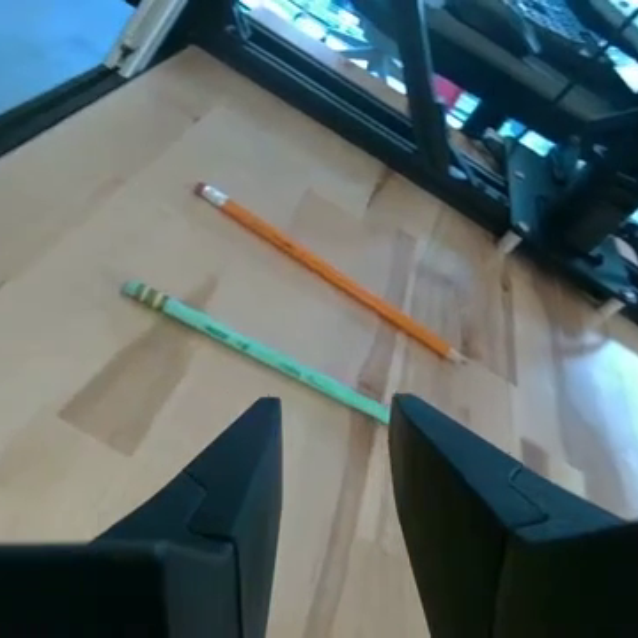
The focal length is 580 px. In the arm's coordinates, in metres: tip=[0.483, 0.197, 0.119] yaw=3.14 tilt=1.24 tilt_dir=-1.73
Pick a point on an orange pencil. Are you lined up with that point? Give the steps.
Orange pencil: pixel (406, 325)
Where the gripper would land if lowered vertically: (160, 629)
Gap right in the picture ≈ 0.118 m
Gap up in the picture ≈ 0.183 m
Picture right, in the arm's axes = (cos(yaw), sin(yaw)) = (cos(3.14), sin(3.14)) = (-1.000, 0.002)
Picture up, in the arm's axes = (-sin(yaw), cos(yaw)) = (-0.002, -1.000)
Move = gap right · picture right + gap up · picture up = 0.118 · (-1.000, 0.002) + 0.183 · (-0.002, -1.000) = (-0.118, -0.183) m
Goal = tip + move = (0.483, 0.197) + (-0.118, -0.183) = (0.365, 0.014) m
Distance to move = √((-0.118)² + (-0.183)²) = 0.218 m
Lined up (within 0.02 m)? 0.218 ≥ 0.02, so no
